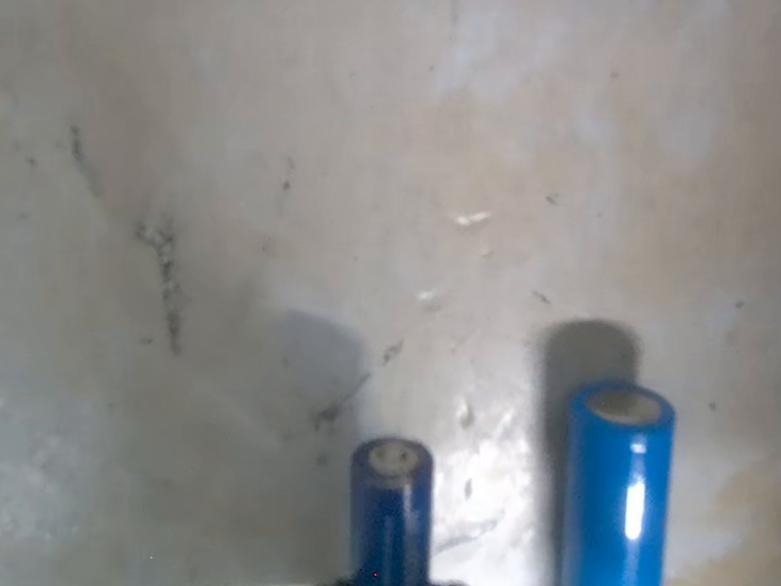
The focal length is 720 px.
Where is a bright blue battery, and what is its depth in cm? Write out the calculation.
Location: (621, 421)
Edges: (562, 561), (661, 569)
Size in pixels = √((661 − 562)² + (569 − 561)²) = 99 px
True size ≈ 1.3 cm
Depth = focal length × true size ÷ size in pixels = 720 × 1.3 ÷ 99 = 9.5 cm
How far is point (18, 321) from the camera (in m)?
0.089
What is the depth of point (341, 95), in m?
0.089
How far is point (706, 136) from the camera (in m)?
0.099
